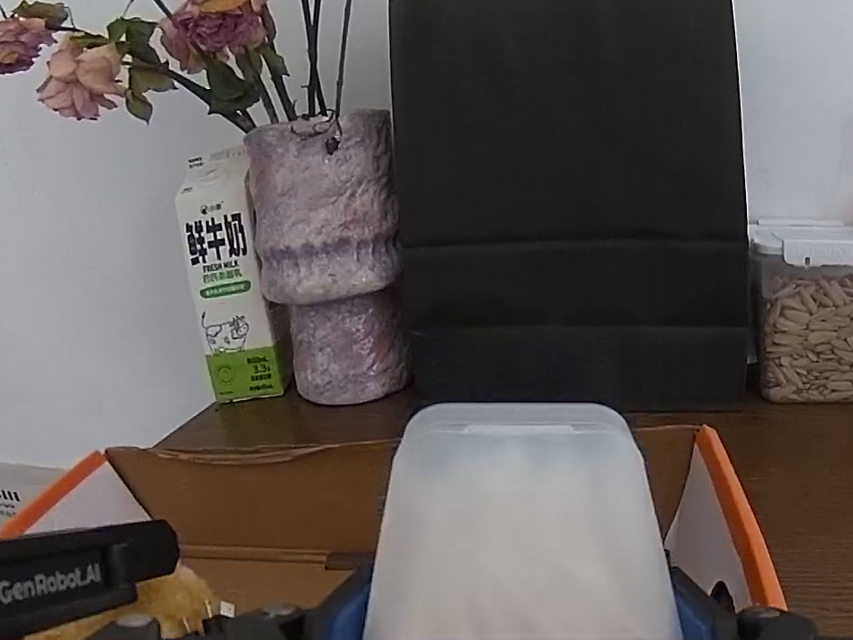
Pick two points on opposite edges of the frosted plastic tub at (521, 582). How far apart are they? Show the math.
Real size ~ 5.1 cm
Edge pixels: (372, 580), (670, 580)
Size in the image = 670 - 372 = 298 px
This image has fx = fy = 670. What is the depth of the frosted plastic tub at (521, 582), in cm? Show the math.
Depth = focal length * real size / size in the image = 670 * 5.1 / 298 = 11.5 cm
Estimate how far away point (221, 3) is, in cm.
34.5
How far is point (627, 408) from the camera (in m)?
0.497
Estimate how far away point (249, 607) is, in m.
0.309
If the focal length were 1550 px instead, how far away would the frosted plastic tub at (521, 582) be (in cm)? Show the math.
Depth = focal length * real size / size in the image = 1550 * 5.1 / 298 = 26.5 cm
